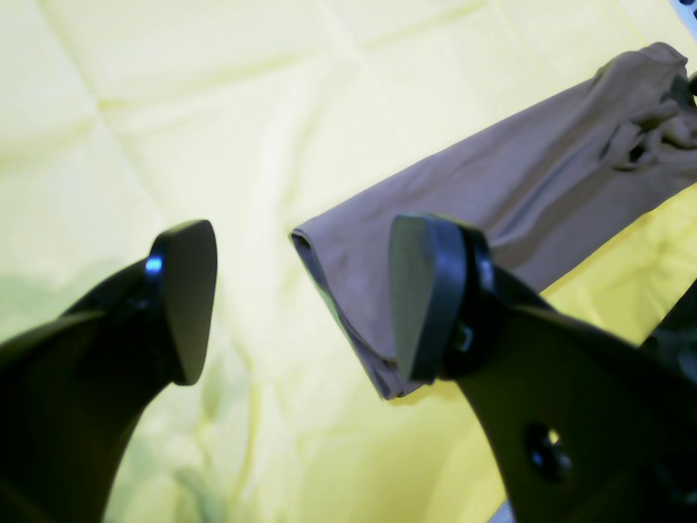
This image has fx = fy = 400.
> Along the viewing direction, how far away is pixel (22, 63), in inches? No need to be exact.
about 9in
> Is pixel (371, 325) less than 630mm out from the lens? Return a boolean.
true
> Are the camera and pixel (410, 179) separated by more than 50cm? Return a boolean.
false
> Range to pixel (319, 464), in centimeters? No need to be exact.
about 26cm
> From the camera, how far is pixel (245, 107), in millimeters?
about 301mm
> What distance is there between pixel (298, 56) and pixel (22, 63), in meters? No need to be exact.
about 0.20m
